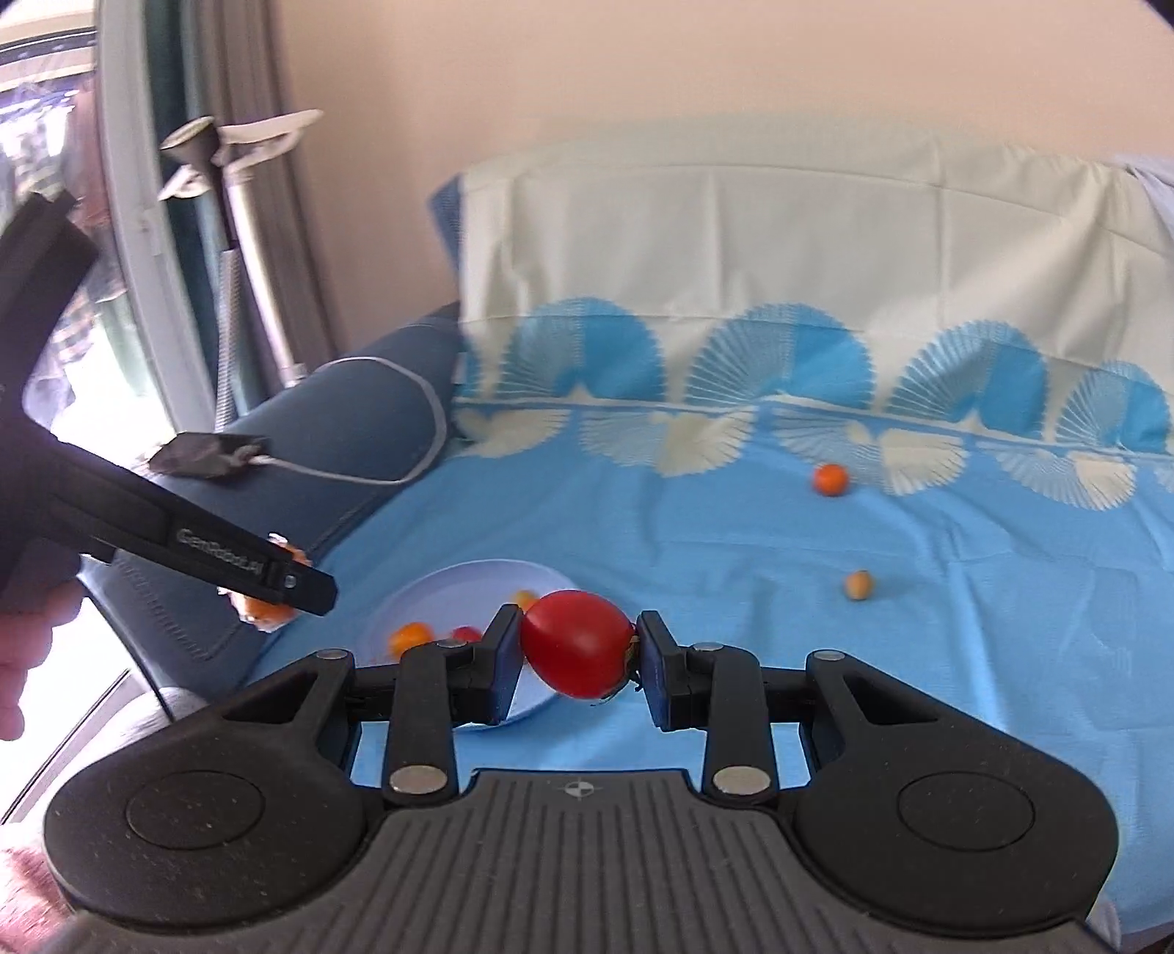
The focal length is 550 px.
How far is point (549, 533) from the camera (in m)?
0.596
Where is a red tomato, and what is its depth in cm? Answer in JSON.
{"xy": [577, 641], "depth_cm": 12.2}
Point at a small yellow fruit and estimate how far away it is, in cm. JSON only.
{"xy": [858, 584], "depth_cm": 44.2}
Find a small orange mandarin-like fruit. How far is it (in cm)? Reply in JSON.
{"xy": [829, 481], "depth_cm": 57.3}
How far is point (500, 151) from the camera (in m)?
0.850
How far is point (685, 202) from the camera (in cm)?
67.3
